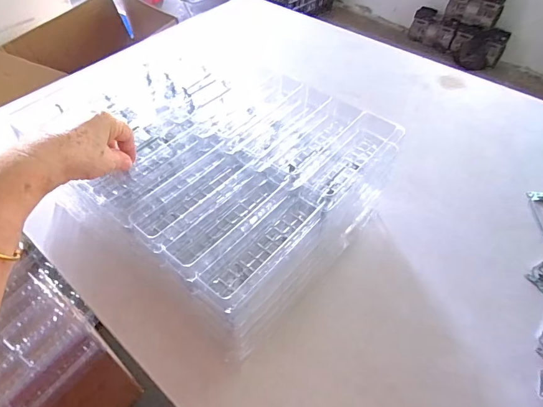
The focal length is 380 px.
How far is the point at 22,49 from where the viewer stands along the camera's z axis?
1532 millimetres

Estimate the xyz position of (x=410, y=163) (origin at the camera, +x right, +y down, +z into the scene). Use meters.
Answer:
(0.251, -0.073, 0.698)

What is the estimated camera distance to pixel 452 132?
2.557 feet

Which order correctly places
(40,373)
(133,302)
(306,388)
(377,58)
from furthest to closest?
(377,58), (40,373), (133,302), (306,388)

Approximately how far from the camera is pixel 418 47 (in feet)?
8.538

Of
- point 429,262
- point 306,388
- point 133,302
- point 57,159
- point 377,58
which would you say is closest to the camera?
point 57,159

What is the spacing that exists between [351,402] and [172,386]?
216 mm

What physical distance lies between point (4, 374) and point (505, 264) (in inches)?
34.42

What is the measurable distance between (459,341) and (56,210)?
63.9cm

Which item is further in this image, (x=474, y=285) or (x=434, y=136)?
(x=434, y=136)

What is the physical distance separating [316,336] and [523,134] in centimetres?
62.3

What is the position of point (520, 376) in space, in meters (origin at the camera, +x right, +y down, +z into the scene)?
(0.301, 0.209, 0.471)

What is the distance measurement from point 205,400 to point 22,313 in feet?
1.677

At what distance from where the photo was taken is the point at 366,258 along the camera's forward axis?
572mm

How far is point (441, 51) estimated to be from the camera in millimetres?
2527

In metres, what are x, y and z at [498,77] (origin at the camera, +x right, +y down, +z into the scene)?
(1.257, -0.700, 2.153)

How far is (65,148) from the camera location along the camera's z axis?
338 mm

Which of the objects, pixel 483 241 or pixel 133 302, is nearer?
pixel 133 302

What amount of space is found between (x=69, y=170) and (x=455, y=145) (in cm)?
68.8

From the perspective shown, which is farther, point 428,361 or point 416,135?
point 416,135

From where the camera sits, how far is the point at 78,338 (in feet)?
2.449

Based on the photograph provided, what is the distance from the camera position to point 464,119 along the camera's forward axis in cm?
80.1

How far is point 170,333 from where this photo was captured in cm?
49.2
